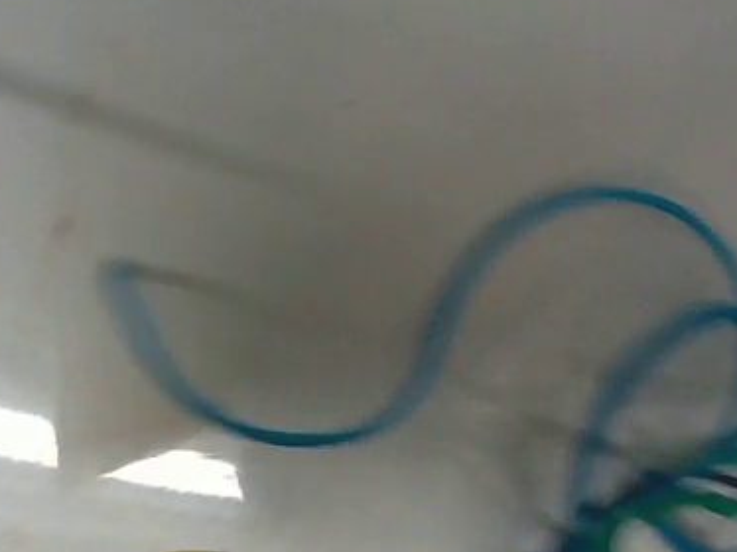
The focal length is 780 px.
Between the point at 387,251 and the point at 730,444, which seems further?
the point at 730,444

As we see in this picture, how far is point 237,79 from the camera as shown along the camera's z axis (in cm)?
10.4

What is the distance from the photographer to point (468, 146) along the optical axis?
0.369 ft

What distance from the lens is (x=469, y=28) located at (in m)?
0.108

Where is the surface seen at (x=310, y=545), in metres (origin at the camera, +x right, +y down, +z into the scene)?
(-0.009, 0.044, 0.125)

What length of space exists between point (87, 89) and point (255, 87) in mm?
21

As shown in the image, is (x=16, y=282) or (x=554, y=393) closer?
(x=16, y=282)

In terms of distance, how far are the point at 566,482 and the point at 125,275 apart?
0.080 m

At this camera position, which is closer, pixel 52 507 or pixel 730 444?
pixel 52 507

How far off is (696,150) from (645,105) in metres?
0.012

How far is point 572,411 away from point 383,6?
0.071 m

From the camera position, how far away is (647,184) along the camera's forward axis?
4.71 inches

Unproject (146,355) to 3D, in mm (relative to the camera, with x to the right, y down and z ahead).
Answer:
(-31, 12, 112)

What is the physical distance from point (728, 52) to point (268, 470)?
0.313 ft

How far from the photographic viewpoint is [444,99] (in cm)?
11.0

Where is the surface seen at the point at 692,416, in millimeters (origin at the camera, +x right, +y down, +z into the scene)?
(58, 25, 133)

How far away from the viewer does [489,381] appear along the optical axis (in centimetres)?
12.3

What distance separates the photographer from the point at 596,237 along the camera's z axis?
120 millimetres

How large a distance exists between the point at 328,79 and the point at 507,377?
0.054 metres

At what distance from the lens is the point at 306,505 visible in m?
0.123

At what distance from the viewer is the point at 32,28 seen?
0.098m
